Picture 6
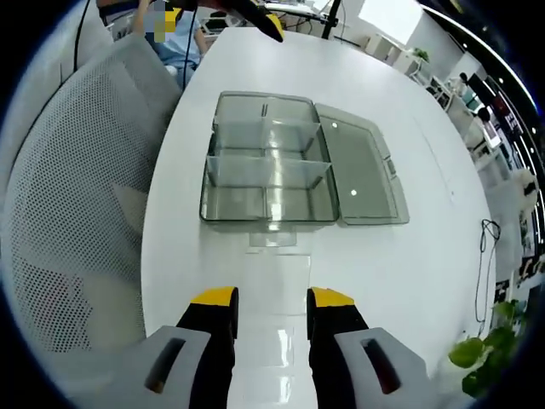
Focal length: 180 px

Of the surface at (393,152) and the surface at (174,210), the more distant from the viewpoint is the surface at (393,152).
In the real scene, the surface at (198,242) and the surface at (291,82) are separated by 32 cm, point to point.
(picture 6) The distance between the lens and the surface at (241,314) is 15 cm.
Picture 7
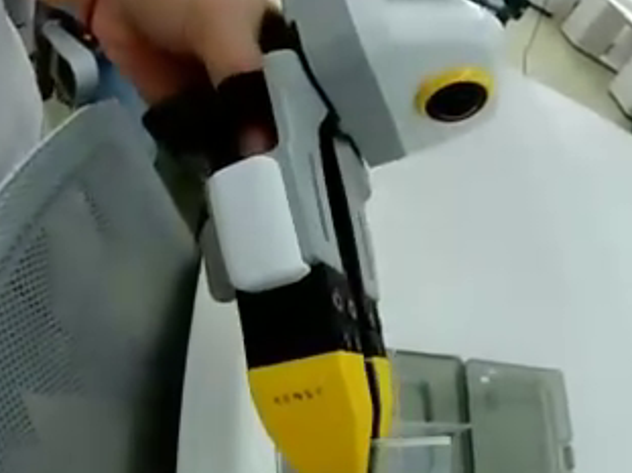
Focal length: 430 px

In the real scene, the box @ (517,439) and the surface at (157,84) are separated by 34 cm, point to point.
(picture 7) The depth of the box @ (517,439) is 28 cm.
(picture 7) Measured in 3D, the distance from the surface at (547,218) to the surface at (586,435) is 28 cm.
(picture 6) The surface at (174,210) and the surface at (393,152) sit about 35 cm from each other.
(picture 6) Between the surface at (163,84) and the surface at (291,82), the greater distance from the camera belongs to the surface at (291,82).
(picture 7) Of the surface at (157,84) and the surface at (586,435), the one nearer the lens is the surface at (157,84).
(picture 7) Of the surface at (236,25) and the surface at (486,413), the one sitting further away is the surface at (486,413).
